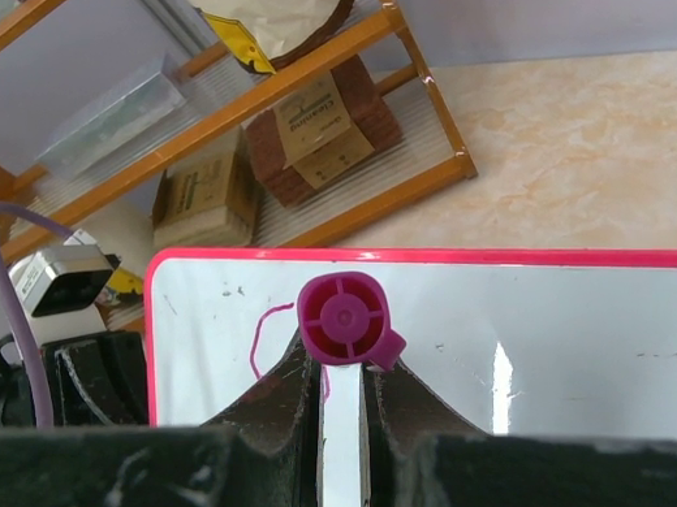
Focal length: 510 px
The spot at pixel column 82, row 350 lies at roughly 31.6cm from the camera.
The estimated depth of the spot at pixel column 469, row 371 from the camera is 20.0cm.
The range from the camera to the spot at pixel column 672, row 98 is 40.6cm.
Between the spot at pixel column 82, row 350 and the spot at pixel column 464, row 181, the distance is 33.9cm.
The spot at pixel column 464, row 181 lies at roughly 47.2cm from the camera.
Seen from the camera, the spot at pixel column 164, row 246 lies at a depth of 55.2cm.
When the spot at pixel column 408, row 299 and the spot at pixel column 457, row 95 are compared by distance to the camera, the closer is the spot at pixel column 408, row 299.
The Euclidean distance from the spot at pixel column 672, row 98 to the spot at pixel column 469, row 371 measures 35.0cm.
